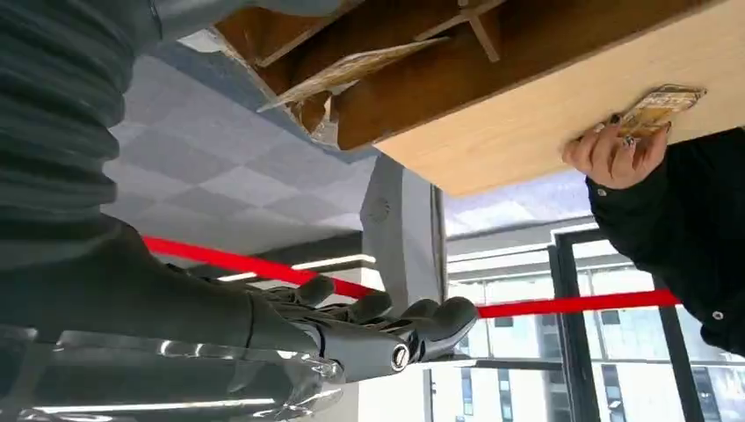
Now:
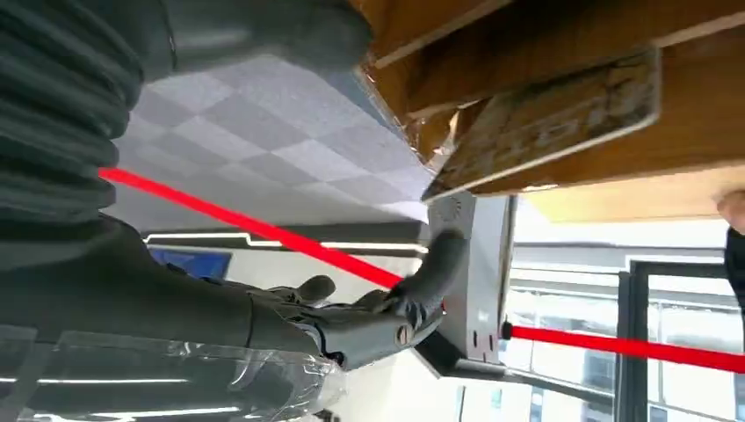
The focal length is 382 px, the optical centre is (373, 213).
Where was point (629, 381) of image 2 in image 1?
[572, 344]
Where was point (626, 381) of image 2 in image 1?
[570, 345]
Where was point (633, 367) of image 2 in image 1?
[574, 330]
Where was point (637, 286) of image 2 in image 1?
[564, 257]
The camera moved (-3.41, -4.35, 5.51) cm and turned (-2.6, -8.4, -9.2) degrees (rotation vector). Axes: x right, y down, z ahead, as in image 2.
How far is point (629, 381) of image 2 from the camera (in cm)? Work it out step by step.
In image 1: (572, 344)
Lens distortion: small
Without the rotation = (572, 344) rotated by (2.6, 8.4, 9.2) degrees = (620, 372)
Parallax in x = 620 - 629 = -9 px, too small to triangulate
Depth by eye ≈ 274.0 cm
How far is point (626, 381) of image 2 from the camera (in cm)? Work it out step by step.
In image 1: (570, 345)
Lens distortion: small
Without the rotation = (570, 345) rotated by (2.6, 8.4, 9.2) degrees = (618, 373)
Parallax in x = 618 - 626 = -8 px, too small to triangulate
Depth by eye ≈ 274.2 cm
